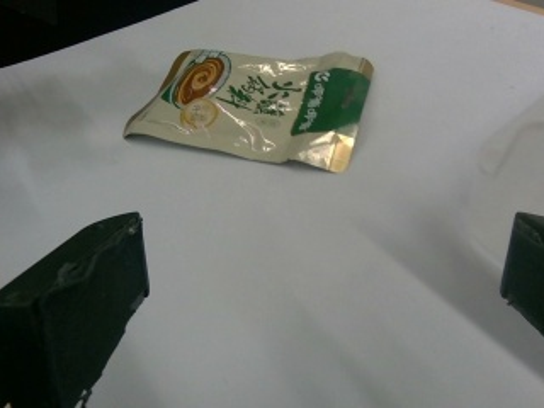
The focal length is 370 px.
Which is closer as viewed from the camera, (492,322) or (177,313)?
(492,322)

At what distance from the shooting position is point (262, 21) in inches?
15.62

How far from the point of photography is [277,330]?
0.589ft

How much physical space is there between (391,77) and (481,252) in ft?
0.572

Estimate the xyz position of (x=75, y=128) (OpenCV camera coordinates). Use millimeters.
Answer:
(-159, -62, 308)

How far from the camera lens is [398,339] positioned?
169mm

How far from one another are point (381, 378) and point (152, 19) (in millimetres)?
434

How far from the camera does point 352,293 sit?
18.6 centimetres

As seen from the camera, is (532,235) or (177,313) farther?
(177,313)

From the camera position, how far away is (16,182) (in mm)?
273

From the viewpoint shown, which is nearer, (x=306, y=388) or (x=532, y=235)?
(x=532, y=235)

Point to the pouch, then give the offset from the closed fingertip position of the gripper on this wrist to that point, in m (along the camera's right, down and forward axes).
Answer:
(255, 102), offset (-0.027, -0.087, 0.176)

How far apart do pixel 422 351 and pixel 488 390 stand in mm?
29

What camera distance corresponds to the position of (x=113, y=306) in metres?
0.074

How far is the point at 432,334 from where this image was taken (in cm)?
16.8

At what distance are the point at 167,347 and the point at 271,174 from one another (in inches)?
4.81

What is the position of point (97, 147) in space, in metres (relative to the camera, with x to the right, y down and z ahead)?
(-0.133, -0.044, 0.289)

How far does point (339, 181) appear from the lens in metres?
0.236
